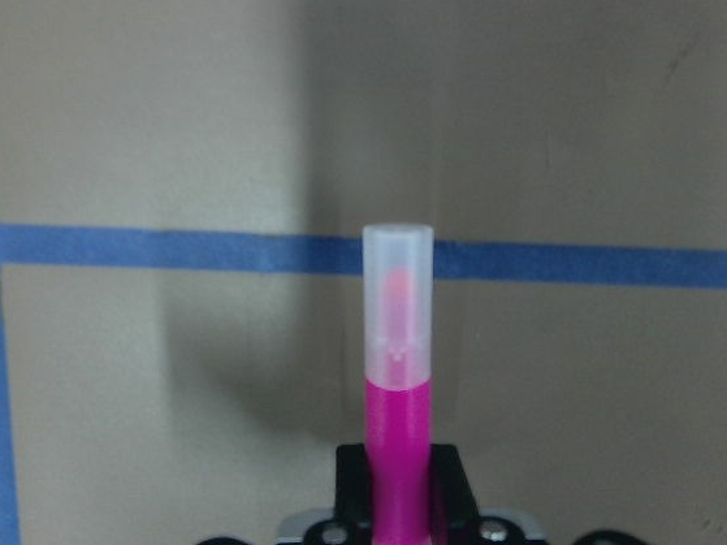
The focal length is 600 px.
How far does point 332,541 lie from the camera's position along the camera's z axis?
11.2cm

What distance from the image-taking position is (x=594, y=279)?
0.576ft

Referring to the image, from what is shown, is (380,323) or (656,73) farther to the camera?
(656,73)

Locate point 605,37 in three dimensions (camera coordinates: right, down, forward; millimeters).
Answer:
(66, -64, 166)

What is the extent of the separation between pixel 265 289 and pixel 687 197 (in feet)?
0.41

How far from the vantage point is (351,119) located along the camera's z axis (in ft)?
0.55

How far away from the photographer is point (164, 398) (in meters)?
0.18

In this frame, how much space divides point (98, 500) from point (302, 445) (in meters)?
0.07

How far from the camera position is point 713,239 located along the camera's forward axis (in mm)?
175

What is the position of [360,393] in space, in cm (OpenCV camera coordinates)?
(-0.1, 3.6, 18.2)

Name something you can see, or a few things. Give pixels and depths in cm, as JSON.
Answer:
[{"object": "pen", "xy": [398, 383], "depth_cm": 14.0}]

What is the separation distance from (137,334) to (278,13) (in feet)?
0.33

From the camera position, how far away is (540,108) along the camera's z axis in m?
0.17

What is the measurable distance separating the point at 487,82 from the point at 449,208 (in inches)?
1.42

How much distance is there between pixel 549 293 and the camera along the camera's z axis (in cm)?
17.6

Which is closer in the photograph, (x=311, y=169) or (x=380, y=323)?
(x=380, y=323)

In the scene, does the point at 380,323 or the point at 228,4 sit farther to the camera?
the point at 228,4

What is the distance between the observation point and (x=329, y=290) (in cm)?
17.6
